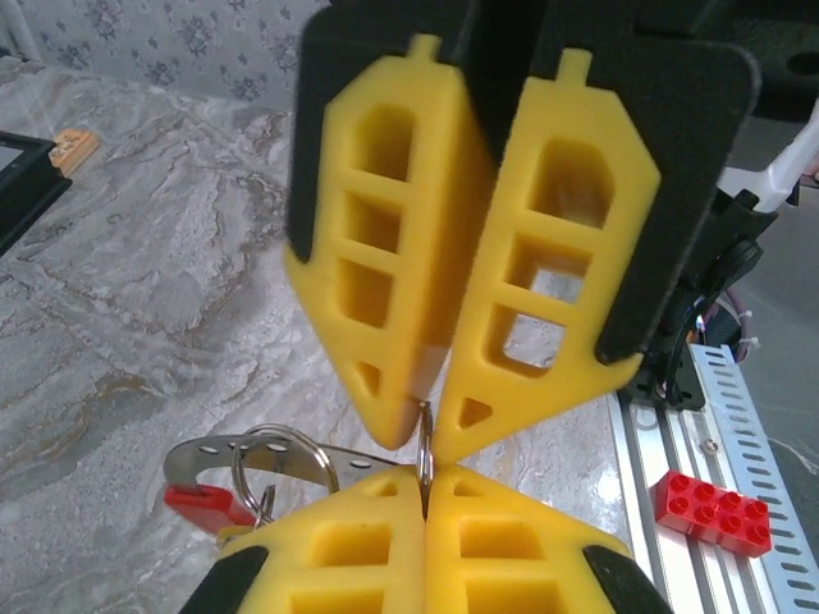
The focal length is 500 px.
Q1. How much jaw opening does the red toy block at (695,508) require (inches)?
A1. 1.4 inches

Q2. What depth would a depth sensor at the camera report for the perforated metal strip (inches)?
A2. 13.0 inches

